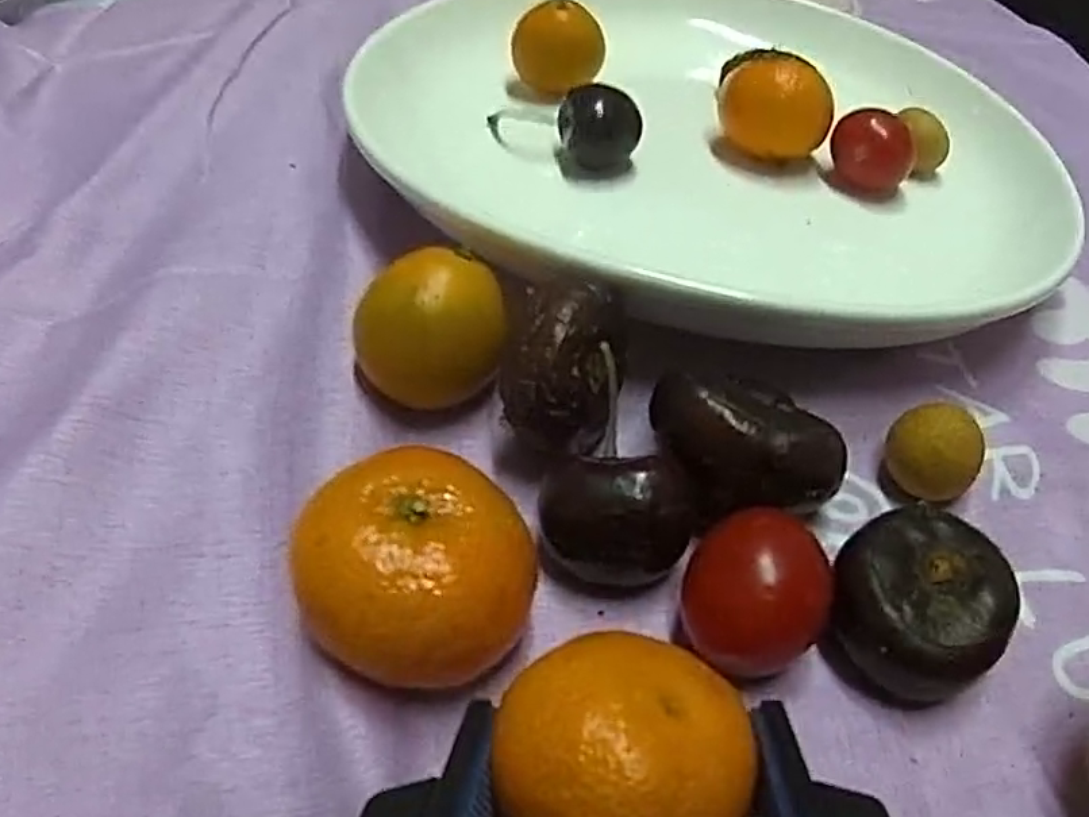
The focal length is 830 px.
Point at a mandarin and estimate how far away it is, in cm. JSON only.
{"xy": [623, 765], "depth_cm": 10.1}
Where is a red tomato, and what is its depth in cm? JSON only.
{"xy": [758, 593], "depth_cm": 14.9}
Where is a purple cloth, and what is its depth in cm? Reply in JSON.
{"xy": [15, 357], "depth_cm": 18.5}
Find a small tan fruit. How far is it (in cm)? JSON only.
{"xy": [934, 454], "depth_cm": 18.6}
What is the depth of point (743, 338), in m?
0.201
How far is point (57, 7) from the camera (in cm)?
38.4
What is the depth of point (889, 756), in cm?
15.6
